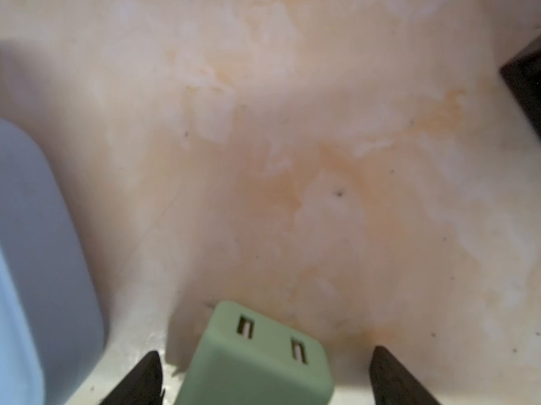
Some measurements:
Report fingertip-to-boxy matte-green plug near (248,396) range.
Around 2 centimeters
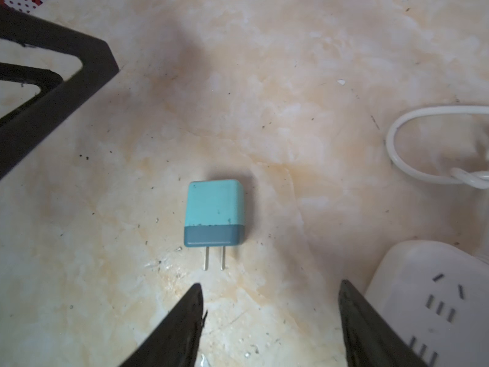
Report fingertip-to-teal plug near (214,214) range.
Around 7 centimeters
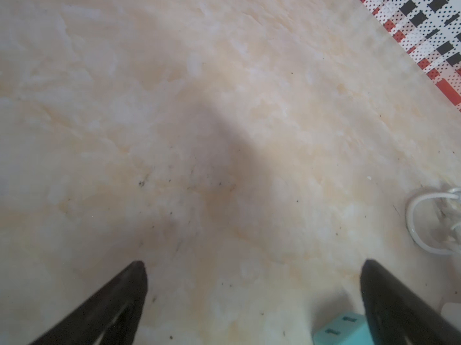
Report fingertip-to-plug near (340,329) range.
Around 11 centimeters
